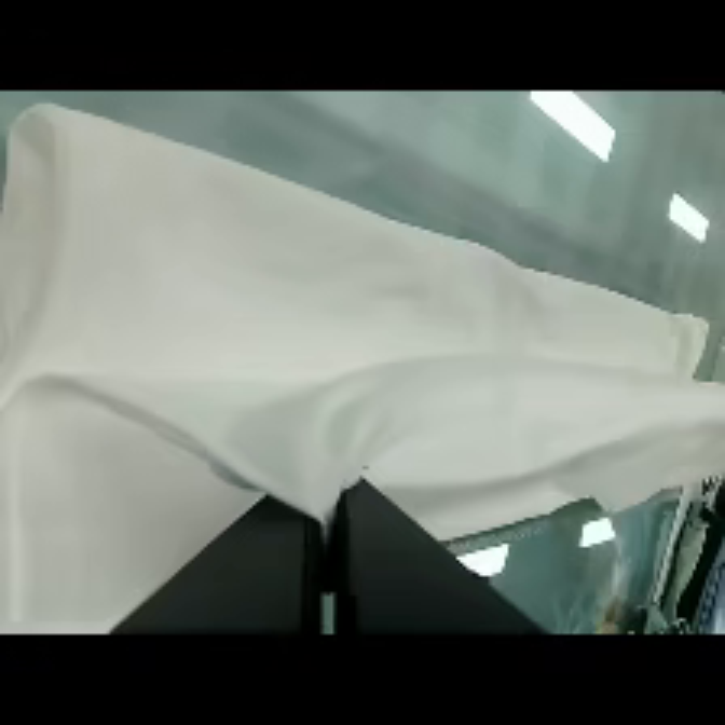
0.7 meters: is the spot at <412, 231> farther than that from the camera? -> Nope.
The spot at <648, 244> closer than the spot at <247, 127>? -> Nope.
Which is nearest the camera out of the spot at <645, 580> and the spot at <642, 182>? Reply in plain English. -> The spot at <642, 182>, I think.
